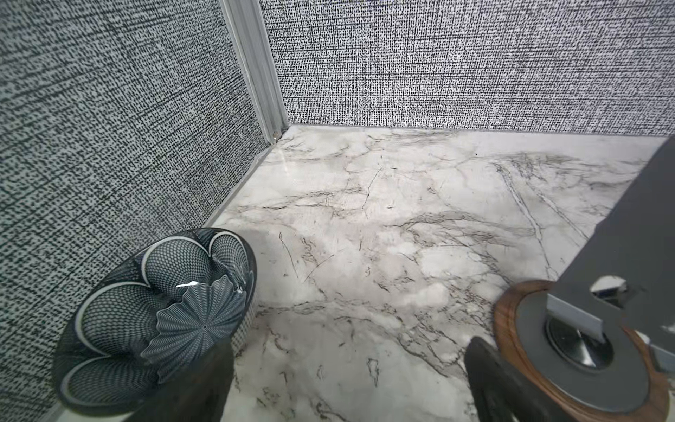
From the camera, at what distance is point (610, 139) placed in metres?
0.330

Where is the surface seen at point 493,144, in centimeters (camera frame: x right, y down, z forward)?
(21.3, -9.9, 34.5)

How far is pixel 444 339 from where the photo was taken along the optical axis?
17.6 cm

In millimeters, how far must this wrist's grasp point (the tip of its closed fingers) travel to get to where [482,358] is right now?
49

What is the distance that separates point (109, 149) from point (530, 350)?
40.0cm

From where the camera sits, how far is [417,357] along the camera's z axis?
0.170 metres

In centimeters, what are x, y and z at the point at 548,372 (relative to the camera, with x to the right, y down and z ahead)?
(12.7, 9.3, 14.9)

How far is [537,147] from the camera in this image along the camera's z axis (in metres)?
0.331

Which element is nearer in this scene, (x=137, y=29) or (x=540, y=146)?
(x=137, y=29)

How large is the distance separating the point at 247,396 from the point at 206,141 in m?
0.321

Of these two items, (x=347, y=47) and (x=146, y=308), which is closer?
(x=146, y=308)

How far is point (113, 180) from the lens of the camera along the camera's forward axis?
0.244m

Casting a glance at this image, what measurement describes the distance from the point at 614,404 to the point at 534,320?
51mm

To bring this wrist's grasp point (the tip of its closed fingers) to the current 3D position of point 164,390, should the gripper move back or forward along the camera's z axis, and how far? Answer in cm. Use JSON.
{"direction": "back", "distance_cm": 3.0}

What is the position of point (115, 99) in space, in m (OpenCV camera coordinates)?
(-0.236, -0.111, 0.240)

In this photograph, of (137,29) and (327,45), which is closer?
(137,29)

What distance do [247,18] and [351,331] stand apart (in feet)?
1.484

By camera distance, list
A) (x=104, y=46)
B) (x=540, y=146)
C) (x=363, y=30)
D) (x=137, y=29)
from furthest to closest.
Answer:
1. (x=363, y=30)
2. (x=540, y=146)
3. (x=137, y=29)
4. (x=104, y=46)

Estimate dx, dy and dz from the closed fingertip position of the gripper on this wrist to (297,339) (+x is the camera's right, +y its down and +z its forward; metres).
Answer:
(-0.039, 0.039, 0.091)

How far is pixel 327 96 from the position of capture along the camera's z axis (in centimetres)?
44.5

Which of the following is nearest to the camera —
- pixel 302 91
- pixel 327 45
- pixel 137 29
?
pixel 137 29

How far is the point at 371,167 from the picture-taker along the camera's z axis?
0.330m

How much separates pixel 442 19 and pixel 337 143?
0.223m

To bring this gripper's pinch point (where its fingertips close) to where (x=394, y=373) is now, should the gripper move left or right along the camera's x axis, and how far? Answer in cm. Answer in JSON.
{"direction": "right", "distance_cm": 3.3}

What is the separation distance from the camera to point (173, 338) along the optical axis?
0.176 m

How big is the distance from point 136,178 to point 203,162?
0.311ft

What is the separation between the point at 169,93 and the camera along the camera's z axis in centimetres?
29.1
